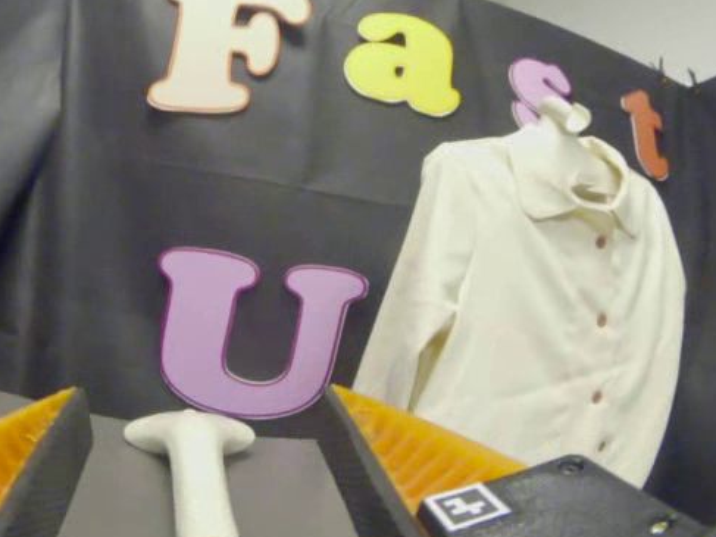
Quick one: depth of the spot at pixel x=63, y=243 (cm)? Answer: It's roughly 61.9 cm from the lens.
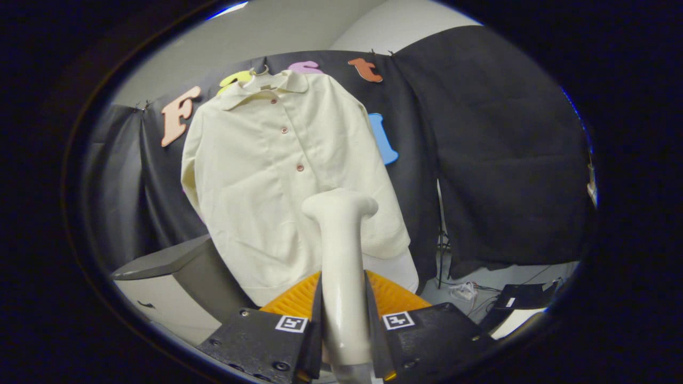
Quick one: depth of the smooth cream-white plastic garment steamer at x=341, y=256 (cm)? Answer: It's roughly 12.7 cm from the lens.
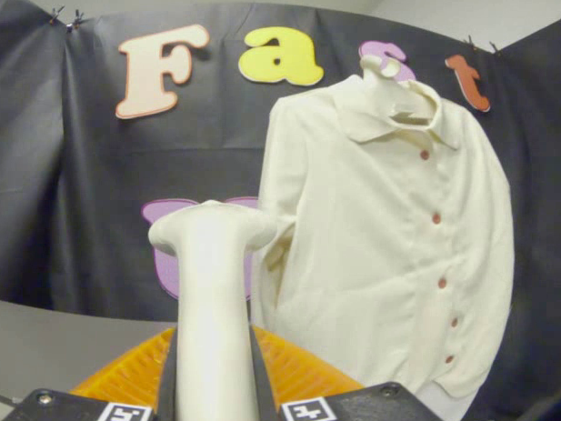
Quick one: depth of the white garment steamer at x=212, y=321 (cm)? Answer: It's roughly 12.0 cm from the lens.
